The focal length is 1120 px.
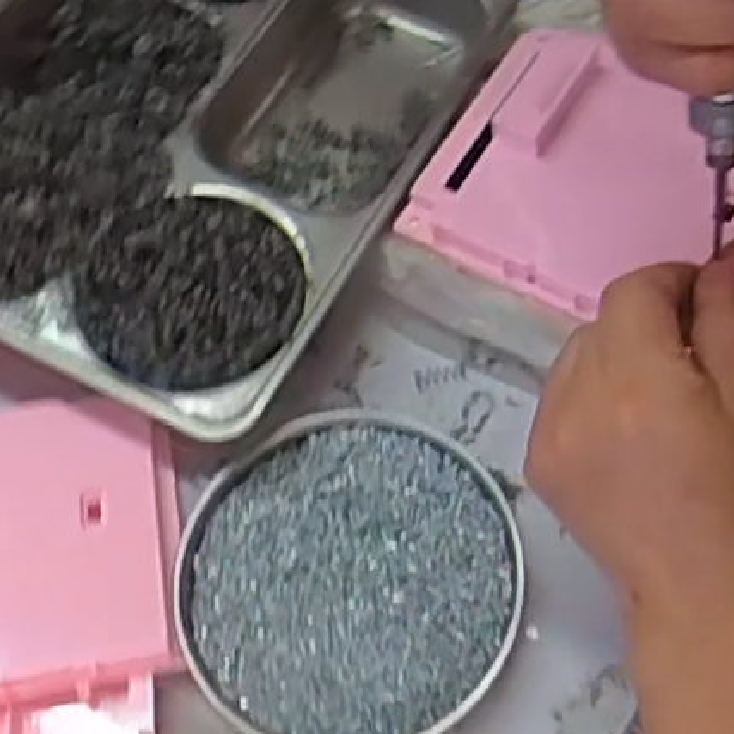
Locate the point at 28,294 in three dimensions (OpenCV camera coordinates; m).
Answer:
(-0.146, -0.031, 0.493)

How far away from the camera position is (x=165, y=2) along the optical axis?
0.55m

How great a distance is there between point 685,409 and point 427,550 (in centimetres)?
16.3

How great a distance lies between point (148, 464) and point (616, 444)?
0.763 ft

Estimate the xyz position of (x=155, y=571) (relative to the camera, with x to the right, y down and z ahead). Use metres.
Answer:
(-0.086, 0.083, 0.465)

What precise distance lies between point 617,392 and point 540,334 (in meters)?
0.15

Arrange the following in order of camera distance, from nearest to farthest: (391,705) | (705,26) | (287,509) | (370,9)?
1. (705,26)
2. (391,705)
3. (287,509)
4. (370,9)

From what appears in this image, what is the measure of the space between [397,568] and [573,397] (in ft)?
0.47

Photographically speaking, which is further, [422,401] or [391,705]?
[422,401]

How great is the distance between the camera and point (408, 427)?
47.8 centimetres

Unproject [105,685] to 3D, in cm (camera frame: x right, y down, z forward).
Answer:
(-10.1, 12.3, 44.4)

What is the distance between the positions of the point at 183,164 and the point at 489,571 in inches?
9.11

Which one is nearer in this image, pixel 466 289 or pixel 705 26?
pixel 705 26

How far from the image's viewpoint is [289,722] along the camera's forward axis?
1.413ft

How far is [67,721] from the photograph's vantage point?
1.436ft

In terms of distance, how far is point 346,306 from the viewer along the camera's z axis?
0.51m

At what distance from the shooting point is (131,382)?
1.543 feet

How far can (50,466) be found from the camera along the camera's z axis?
0.48 metres

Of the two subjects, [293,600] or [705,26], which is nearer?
[705,26]

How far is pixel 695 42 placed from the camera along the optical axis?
0.935 ft

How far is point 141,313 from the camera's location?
478 mm

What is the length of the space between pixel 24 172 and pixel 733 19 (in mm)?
324

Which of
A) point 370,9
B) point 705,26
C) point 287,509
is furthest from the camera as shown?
point 370,9
